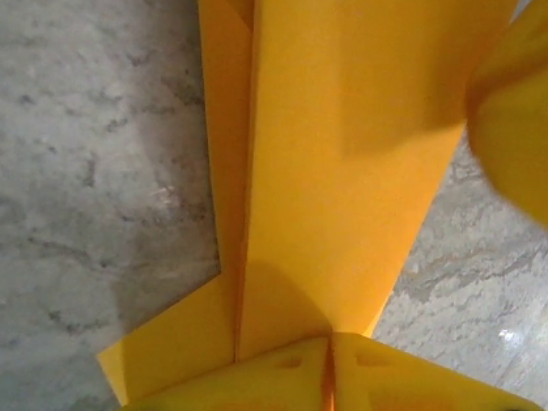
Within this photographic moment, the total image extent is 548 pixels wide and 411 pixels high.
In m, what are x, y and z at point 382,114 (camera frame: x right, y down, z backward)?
(0.015, -0.013, -0.071)

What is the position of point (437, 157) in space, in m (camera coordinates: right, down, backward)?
(0.027, -0.008, -0.084)

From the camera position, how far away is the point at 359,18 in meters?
0.06

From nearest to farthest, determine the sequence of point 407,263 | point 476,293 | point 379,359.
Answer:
point 379,359
point 407,263
point 476,293

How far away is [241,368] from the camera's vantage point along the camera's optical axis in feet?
0.26

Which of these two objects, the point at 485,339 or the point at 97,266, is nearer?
the point at 97,266

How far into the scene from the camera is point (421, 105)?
0.07m

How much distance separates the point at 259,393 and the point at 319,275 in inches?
0.75

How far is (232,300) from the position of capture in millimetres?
75

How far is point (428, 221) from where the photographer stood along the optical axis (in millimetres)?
104

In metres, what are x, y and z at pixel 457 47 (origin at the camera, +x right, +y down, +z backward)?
(0.028, -0.024, -0.075)

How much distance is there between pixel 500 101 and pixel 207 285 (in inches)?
1.82

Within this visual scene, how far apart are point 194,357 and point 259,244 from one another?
1.9cm

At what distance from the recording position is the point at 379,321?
10.4 cm

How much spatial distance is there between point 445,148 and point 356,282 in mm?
27

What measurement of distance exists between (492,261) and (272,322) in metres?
0.07

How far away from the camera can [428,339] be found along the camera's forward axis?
118 millimetres

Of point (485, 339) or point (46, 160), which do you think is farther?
point (485, 339)

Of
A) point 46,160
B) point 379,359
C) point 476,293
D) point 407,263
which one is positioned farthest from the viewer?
point 476,293

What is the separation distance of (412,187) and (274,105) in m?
0.03

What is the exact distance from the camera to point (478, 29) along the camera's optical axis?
76mm

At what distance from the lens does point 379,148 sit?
0.07 meters

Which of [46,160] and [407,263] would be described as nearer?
[46,160]
